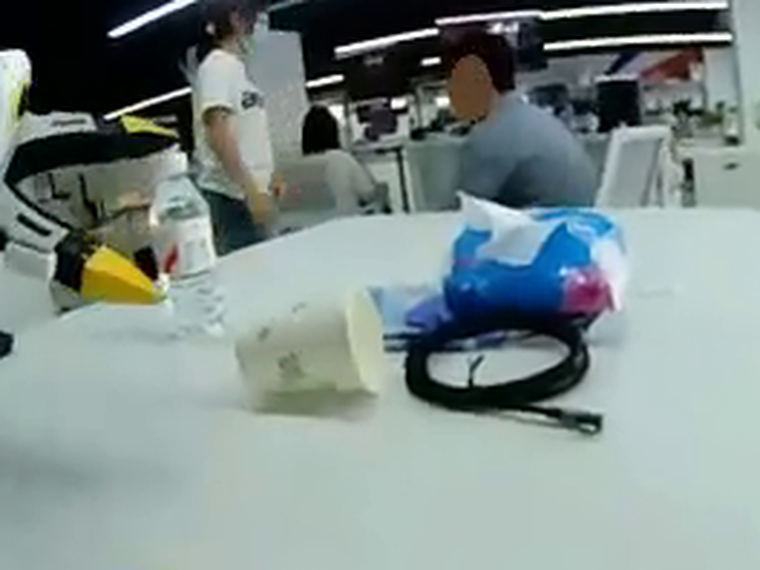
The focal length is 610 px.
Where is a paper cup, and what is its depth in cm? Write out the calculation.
Pixel: (315, 352)
Opposite edges: (304, 302), (317, 396)
Apparent span = √((317 − 304)² + (396 − 302)²) = 95 px
Actual span ≈ 6.0 cm
Distance from the camera = focal length × actual span ÷ apparent span = 610 × 6.0 ÷ 95 = 38.5 cm
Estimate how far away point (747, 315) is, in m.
0.45
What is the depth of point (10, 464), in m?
0.34
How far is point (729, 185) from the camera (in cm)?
275.0
